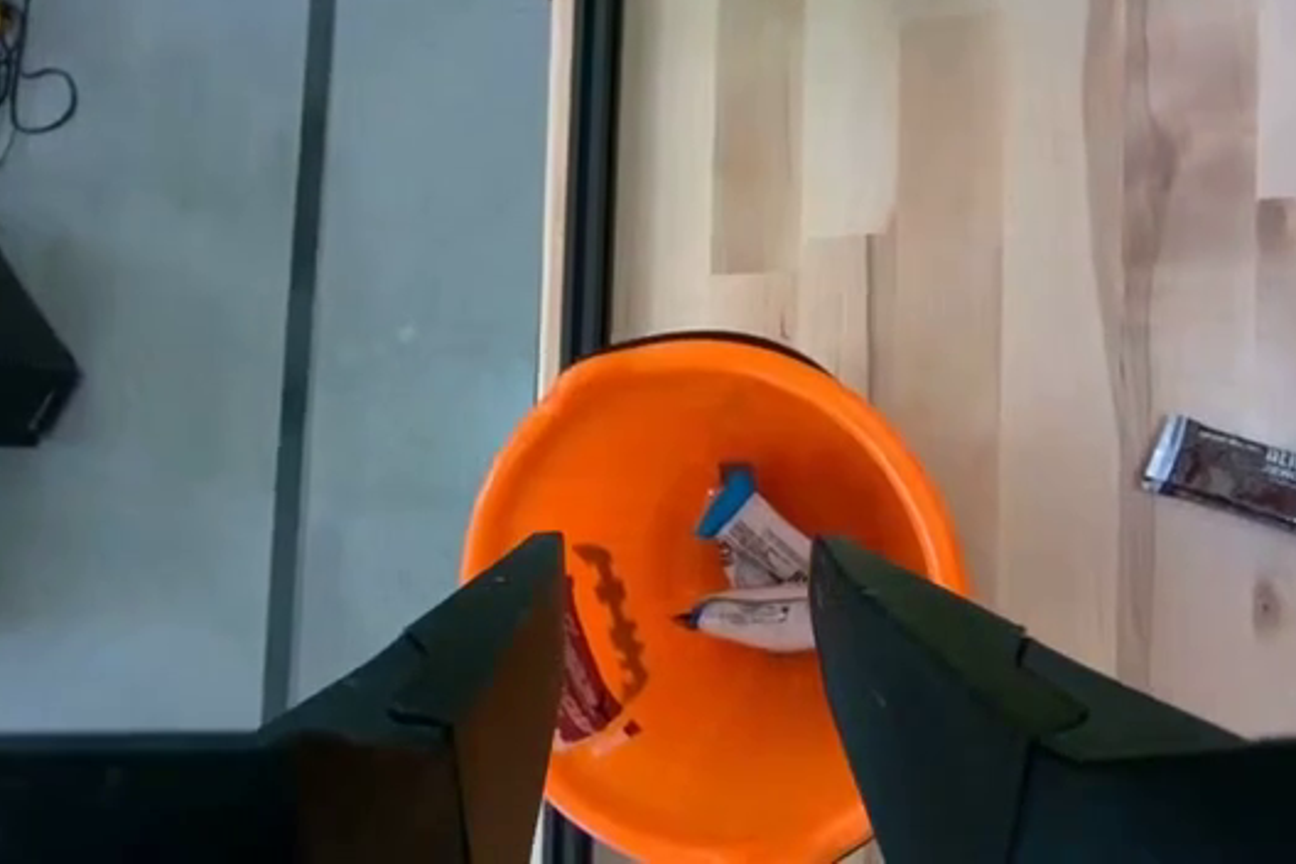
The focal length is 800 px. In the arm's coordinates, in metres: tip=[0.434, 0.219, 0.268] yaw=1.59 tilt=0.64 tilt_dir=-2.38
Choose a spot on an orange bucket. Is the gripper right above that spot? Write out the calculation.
Orange bucket: at (636, 423)
Going straight down, the gripper lands at: (920, 532)
Gap right in the picture ≈ -0.088 m
Gap up in the picture ≈ 0.043 m
Picture right, in the arm's axes = (cos(yaw), sin(yaw)) = (cos(1.59), sin(1.59)) = (-0.019, 1.000)
Picture up, in the arm's axes = (-sin(yaw), cos(yaw)) = (-1.000, -0.019)
Move = gap right × picture right + gap up × picture up = -0.088 × (-0.019, 1.000) + 0.043 × (-1.000, -0.019) = (-0.041, -0.089) m
Goal = tip + move = (0.434, 0.219) + (-0.041, -0.089) = (0.393, 0.130) m
Length of the move = √((-0.041)² + (-0.089)²) = 0.098 m
Lined up (within 0.02 m)? 0.098 ≥ 0.02, so no
